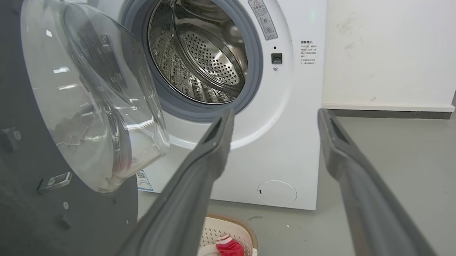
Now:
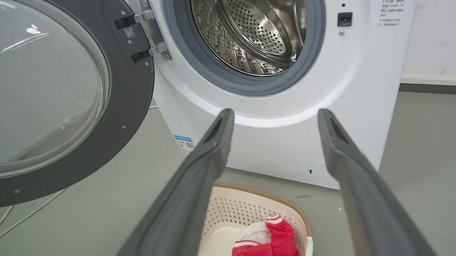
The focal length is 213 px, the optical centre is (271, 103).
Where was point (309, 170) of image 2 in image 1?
[259, 191]
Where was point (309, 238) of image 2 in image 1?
[254, 249]
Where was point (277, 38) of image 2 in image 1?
[231, 70]
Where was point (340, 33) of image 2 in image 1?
[274, 69]
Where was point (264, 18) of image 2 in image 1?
[219, 52]
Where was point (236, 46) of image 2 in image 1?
[192, 77]
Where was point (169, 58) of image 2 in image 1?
[123, 88]
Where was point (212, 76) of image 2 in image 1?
[165, 104]
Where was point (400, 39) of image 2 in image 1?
[317, 74]
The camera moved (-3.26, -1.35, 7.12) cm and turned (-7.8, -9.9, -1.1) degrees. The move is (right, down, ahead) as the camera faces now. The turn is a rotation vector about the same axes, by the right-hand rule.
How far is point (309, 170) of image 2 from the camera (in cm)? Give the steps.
In image 1: (259, 191)
Lens distortion: small
Without the rotation = (259, 191) rotated by (7.8, 9.9, 1.1) degrees = (294, 159)
Parallax in x = 294 - 309 = -15 px
Pixels from centre = 294 - 271 = 23 px
Depth = (focal length · move right - pixels from centre · move ahead) / parallax = (213 · (-3.26) - 23 · 7.12) / (-15) = (-694.38 - 163.76) / (-15) = -858.14 / (-15) = 57.2 cm
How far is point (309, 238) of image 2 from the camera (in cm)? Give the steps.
In image 1: (254, 249)
Lens distortion: small
Without the rotation = (254, 249) rotated by (7.8, 9.9, 1.1) degrees = (289, 210)
Parallax in y = 210 - 238 = -28 px
Pixels from centre = 210 - 103 = 107 px
Depth = (focal length · move down - pixels from centre · move ahead) / parallax = (213 · (-1.35) - 107 · 7.12) / (-28) = (-287.55 - 761.84) / (-28) = -1049.39 / (-28) = 37.5 cm
